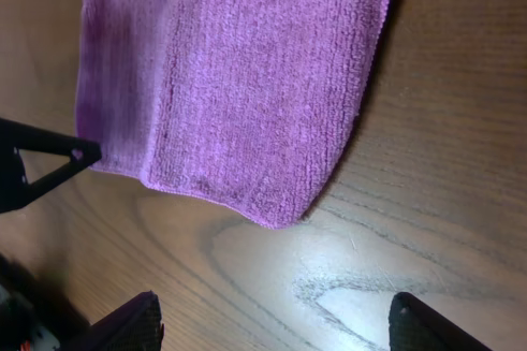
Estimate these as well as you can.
**Question:** What's the left-right and up-down distance between where the gripper is pointing and the purple cloth at (223, 81)? Use a full sentence.
**Answer:** To point right at the purple cloth at (223, 81), I need to shift 3.6 centimetres left and 3.9 centimetres up.

**Question:** Would a 40 centimetres advance of the TCP along its approach vector fall short of the purple cloth at (223, 81)? (Y/N)
**Answer:** N

